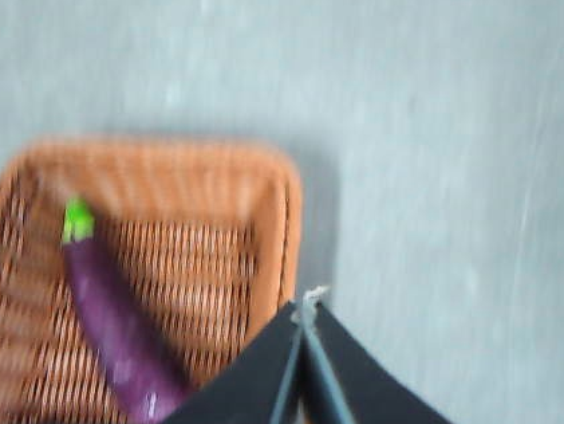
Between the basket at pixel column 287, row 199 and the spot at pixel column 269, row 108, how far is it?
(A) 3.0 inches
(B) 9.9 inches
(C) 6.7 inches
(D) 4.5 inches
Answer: D
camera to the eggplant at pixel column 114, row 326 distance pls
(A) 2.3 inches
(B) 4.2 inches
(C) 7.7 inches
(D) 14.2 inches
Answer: D
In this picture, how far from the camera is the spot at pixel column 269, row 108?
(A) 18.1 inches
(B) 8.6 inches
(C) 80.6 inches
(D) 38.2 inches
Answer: A
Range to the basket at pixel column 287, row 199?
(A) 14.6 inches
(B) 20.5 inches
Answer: A
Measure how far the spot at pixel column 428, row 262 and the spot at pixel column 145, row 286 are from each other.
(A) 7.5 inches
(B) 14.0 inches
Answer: A
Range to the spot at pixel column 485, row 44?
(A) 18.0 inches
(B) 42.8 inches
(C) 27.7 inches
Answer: A
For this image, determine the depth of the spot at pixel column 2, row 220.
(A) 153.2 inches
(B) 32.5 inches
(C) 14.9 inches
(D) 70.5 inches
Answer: C
